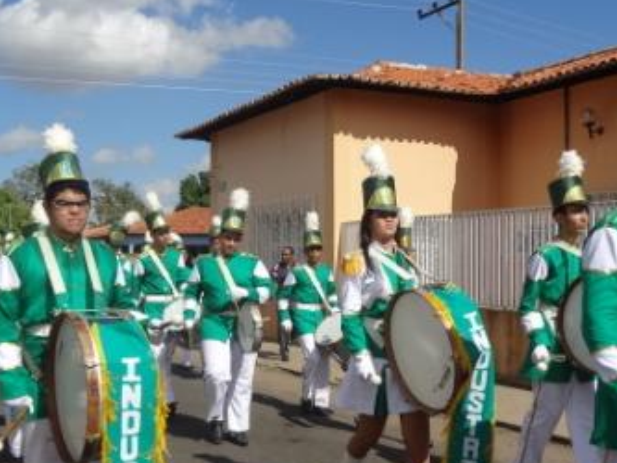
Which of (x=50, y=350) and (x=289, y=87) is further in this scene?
(x=289, y=87)

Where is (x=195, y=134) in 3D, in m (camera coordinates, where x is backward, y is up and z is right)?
(-20.80, 2.46, -2.88)

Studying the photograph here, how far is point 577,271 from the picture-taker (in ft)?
17.7

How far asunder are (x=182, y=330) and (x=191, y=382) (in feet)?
9.46

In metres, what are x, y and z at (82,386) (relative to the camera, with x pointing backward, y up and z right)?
(-3.40, -0.66, -0.96)

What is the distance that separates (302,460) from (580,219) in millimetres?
2931

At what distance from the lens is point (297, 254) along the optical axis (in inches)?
671

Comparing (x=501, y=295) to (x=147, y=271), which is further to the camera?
(x=501, y=295)

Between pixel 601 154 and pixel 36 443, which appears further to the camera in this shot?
pixel 601 154

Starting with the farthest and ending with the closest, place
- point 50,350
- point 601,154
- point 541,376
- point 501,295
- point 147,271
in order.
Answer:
point 601,154 > point 501,295 > point 147,271 > point 541,376 > point 50,350

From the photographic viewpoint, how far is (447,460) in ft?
13.6

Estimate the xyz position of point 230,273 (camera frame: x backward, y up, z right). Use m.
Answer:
(-7.79, -0.40, -0.75)

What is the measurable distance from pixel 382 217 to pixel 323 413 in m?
4.55

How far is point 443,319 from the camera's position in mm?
4091

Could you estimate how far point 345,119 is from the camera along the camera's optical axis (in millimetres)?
15481

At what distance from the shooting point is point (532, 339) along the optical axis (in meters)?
5.25

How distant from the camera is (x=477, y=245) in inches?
480

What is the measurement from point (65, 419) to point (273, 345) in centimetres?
1307

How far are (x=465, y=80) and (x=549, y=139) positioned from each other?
2.85 metres

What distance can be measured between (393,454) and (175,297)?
378 centimetres

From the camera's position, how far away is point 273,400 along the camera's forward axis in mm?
9886

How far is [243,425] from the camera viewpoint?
7.28 m

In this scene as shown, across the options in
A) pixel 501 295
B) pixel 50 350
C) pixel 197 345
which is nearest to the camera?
pixel 50 350
